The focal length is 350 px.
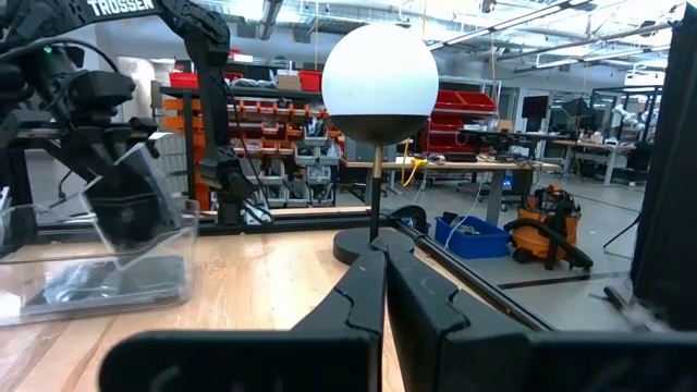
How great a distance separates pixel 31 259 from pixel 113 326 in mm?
260

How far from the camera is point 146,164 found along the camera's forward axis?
0.501 meters

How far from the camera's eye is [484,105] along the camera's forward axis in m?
3.556

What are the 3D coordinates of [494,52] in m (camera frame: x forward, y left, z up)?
(5.154, -2.129, 2.125)

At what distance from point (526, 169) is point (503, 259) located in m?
0.776

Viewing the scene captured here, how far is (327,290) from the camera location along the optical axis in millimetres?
521

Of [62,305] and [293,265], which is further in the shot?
[293,265]

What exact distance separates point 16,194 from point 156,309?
38.6 centimetres

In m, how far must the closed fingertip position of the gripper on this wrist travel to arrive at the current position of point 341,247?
0.517

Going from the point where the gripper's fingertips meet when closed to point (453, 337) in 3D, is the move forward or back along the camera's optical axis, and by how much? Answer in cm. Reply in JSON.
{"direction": "back", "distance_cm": 5.2}

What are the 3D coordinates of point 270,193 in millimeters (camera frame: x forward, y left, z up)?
(2348, 522, 31)

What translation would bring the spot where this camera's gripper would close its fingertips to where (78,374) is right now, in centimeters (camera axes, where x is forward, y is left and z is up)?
(23.0, 27.2, -15.2)

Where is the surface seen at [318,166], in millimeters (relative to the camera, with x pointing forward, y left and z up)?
(2327, 203, 209)

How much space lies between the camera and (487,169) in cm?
263.1

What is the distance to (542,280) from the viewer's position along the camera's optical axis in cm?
236.4

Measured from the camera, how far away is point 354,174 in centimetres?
265.0

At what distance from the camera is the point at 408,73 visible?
54.3cm

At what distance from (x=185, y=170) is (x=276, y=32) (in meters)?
3.355

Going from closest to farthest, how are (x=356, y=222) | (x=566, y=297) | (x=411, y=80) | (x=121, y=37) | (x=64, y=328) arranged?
(x=64, y=328)
(x=411, y=80)
(x=356, y=222)
(x=566, y=297)
(x=121, y=37)

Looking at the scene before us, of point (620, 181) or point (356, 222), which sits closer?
point (356, 222)

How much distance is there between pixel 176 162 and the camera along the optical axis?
2522mm

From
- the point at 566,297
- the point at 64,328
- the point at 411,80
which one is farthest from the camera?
the point at 566,297

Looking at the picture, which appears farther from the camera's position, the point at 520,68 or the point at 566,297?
the point at 520,68

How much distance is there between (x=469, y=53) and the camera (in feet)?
17.125

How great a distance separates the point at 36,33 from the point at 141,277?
0.342 metres

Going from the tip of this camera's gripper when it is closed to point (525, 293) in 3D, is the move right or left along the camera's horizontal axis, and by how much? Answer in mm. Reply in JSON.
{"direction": "right", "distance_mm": 1076}

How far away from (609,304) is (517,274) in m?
0.527
